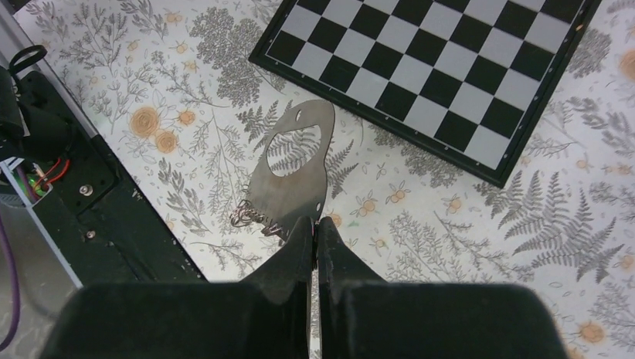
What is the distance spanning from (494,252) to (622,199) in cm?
14.3

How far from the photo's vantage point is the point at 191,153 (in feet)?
1.331

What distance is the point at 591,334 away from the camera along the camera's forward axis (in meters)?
0.333

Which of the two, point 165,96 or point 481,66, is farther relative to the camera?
point 165,96

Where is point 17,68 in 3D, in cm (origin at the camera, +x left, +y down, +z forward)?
(37.7, -14.0, 41.7)

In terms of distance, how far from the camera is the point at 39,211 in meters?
0.414

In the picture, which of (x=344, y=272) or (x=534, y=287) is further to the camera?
(x=534, y=287)

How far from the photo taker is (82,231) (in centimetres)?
40.3

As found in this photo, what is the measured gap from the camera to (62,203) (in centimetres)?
41.1

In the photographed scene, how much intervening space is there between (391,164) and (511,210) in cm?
13.7

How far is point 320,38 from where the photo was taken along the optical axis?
0.385 m

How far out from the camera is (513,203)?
35.8 centimetres

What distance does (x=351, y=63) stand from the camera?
1.236ft

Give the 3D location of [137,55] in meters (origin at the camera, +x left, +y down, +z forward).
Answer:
(0.235, -0.161, 0.432)

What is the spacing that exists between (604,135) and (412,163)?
206 mm

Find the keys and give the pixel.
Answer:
(258, 216)

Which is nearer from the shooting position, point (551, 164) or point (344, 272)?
point (344, 272)

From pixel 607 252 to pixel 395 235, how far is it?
21.7cm
